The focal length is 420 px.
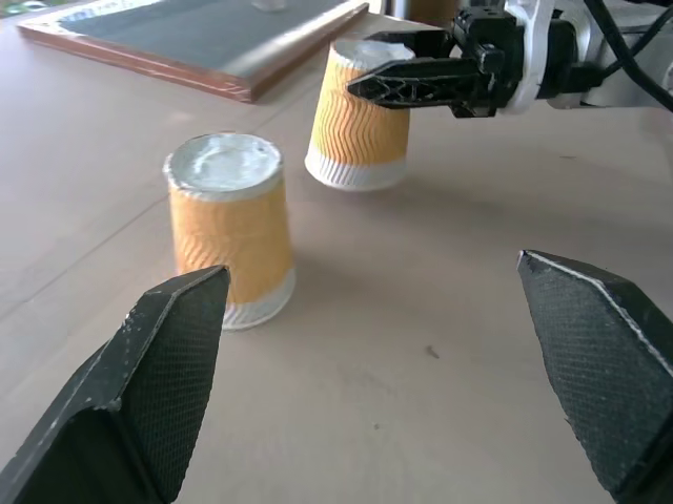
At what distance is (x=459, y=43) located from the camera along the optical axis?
0.254 meters

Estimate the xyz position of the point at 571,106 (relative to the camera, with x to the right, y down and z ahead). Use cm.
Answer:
(14.9, -9.3, 26.1)

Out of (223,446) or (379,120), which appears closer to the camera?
(223,446)

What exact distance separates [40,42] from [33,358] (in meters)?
0.456

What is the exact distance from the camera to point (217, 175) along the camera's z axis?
0.192 metres

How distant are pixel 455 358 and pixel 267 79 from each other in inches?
13.78

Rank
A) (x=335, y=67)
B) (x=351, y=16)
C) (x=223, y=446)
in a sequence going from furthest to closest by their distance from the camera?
(x=351, y=16)
(x=335, y=67)
(x=223, y=446)

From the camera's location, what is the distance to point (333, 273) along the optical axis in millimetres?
263

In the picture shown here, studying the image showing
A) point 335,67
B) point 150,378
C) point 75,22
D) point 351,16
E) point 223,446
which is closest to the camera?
point 150,378

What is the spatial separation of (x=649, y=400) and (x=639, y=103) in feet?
0.883

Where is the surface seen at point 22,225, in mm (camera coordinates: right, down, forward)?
(-206, -19, 270)

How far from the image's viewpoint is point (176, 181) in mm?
188

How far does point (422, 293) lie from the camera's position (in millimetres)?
257

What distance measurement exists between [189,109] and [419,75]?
0.256 metres

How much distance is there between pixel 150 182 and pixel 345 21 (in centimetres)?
42.5

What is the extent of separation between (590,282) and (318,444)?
14.9cm

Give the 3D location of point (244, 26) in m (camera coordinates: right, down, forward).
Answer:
(-0.119, -0.293, 0.530)

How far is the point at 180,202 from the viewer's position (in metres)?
0.191

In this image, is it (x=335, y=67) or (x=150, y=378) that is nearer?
(x=150, y=378)

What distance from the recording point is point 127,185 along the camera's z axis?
309 millimetres

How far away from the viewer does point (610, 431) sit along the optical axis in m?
0.069

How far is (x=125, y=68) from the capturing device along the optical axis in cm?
45.5

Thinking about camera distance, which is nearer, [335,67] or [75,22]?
[335,67]
